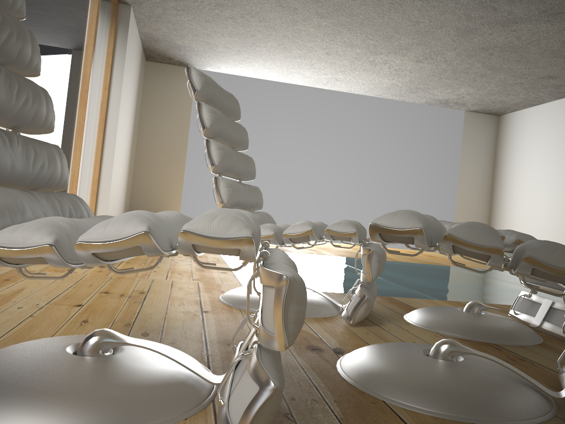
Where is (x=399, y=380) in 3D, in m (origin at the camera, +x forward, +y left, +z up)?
(1.15, -0.27, -0.43)

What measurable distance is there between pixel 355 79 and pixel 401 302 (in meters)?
5.17

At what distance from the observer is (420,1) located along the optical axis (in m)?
4.47

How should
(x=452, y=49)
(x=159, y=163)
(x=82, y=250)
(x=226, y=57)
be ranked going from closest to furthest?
(x=82, y=250) → (x=452, y=49) → (x=226, y=57) → (x=159, y=163)

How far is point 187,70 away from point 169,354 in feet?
4.33

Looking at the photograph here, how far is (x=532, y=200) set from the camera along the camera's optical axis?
24.5ft

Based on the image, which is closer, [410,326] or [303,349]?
[303,349]

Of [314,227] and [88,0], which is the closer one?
[314,227]

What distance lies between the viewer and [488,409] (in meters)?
1.06

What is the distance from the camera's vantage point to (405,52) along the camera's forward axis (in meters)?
5.82

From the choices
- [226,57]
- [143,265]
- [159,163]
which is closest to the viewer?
[143,265]

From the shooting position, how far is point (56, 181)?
4.06 ft

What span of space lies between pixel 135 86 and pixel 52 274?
452 centimetres

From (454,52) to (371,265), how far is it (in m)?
4.62

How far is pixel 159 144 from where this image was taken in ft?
24.1

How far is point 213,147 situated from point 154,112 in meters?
5.69

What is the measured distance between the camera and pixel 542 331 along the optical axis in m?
2.13

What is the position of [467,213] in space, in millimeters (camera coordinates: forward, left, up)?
(8355, -3162, -274)

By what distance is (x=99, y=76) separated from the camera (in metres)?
4.73

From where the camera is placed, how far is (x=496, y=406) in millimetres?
1069

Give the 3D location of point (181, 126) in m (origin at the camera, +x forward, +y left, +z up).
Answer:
(7.41, 1.53, 1.08)

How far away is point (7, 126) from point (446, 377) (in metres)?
1.20
